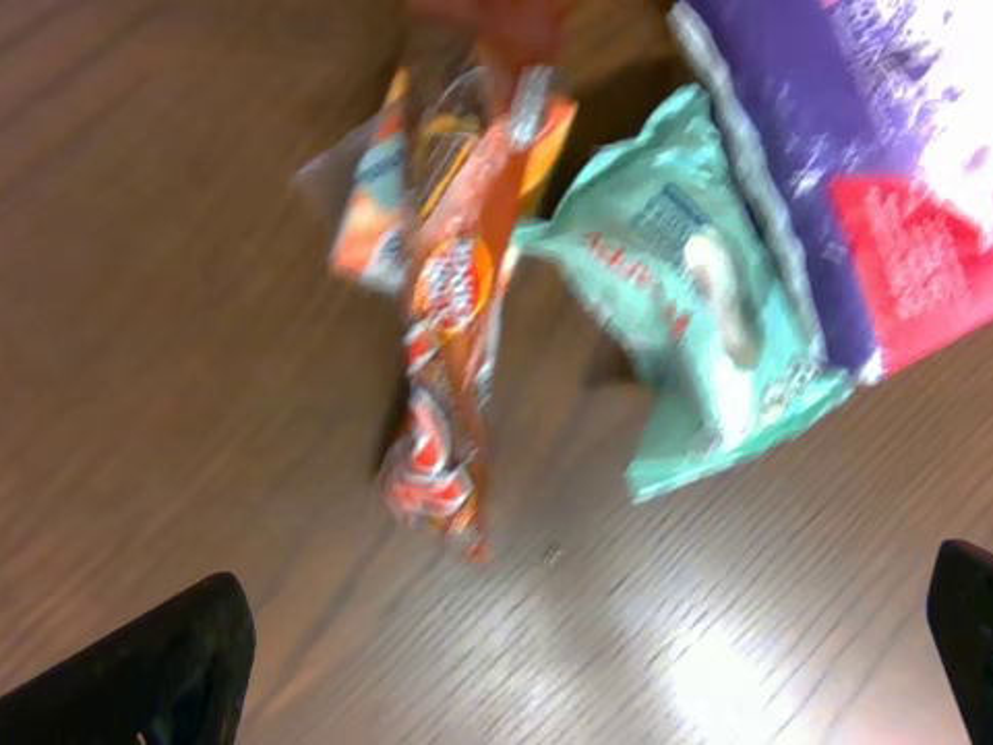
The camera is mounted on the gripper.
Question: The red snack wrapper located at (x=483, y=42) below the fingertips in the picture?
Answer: no

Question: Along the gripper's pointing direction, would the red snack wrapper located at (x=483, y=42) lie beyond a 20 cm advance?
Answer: no

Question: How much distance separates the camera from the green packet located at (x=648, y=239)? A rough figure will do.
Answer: 20 cm

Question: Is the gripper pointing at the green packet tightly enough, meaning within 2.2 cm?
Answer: no

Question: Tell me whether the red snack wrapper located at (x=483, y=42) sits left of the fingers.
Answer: yes

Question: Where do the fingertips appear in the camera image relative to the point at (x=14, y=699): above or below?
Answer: above

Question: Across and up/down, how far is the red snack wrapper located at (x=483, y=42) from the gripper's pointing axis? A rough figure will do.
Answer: 2 cm left, 8 cm up

